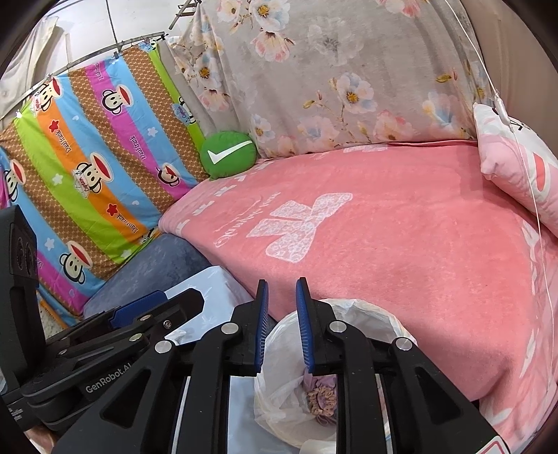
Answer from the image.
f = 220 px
- quick q: point (x=351, y=320) farther from cam than point (x=203, y=322)?
- no
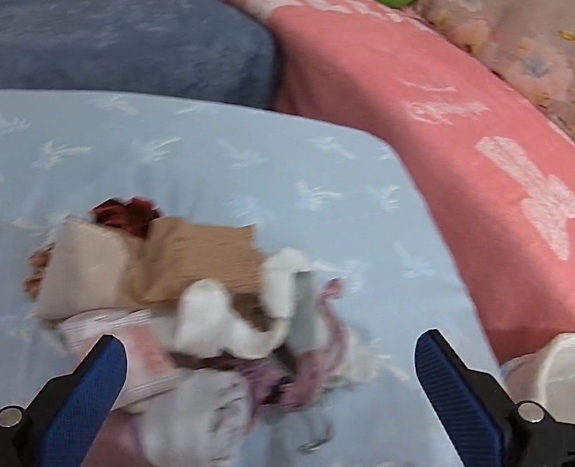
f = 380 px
- quick q: point (x=377, y=316) farther from cam than point (x=354, y=157)?
- no
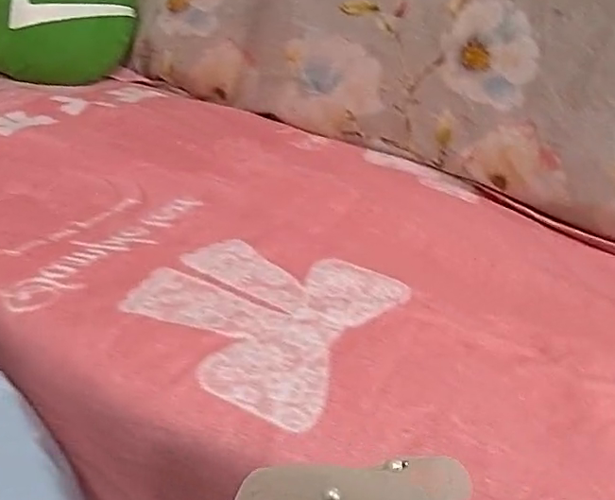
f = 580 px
- quick q: point (x=427, y=160) farther from cam than point (x=304, y=399)?
- yes
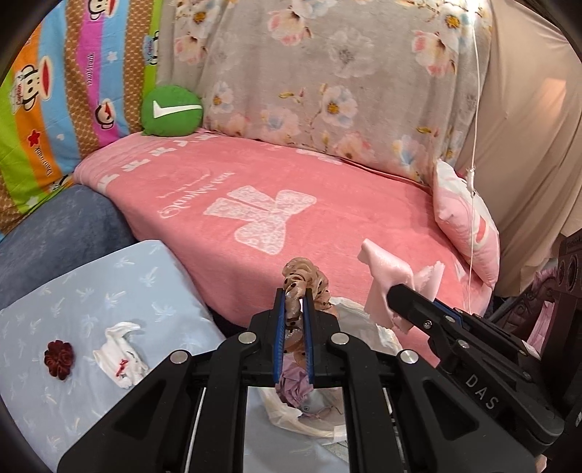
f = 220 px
- quick q: point (x=297, y=345) farther from cam than point (x=319, y=299)?
- no
